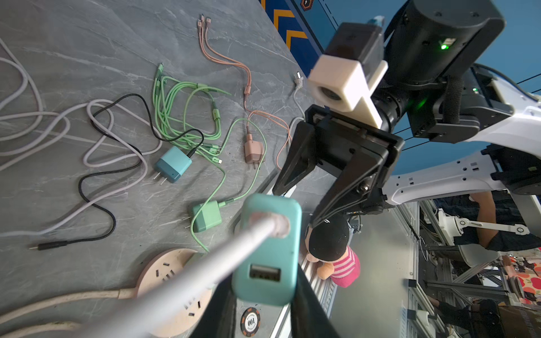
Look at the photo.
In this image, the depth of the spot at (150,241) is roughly 285 mm.
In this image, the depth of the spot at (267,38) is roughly 631 mm.
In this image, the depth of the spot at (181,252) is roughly 280 mm.
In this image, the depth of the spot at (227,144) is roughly 417 mm.
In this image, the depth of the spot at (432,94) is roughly 210 mm.
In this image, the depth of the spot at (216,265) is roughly 61 mm.
